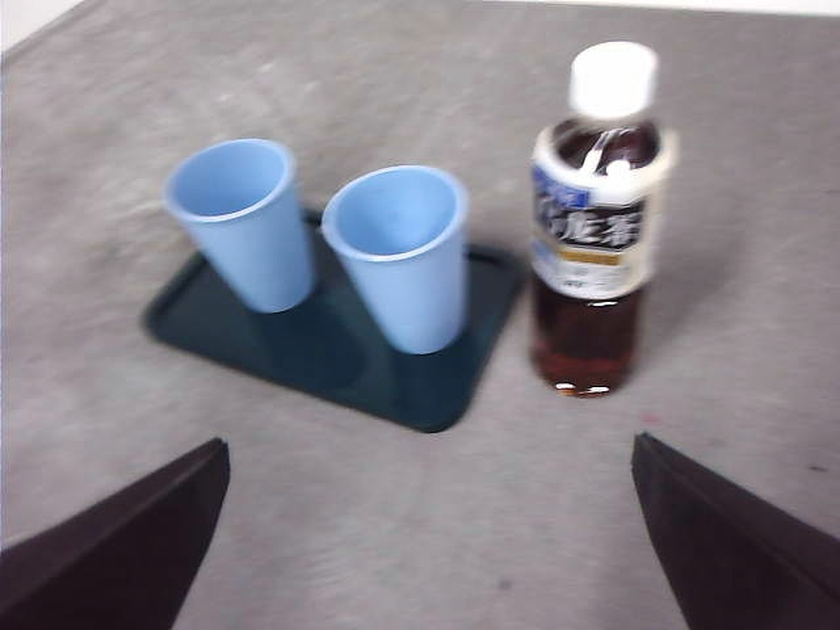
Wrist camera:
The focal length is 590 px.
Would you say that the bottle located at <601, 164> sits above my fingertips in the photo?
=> yes
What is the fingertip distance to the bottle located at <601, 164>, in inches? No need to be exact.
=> 7 in
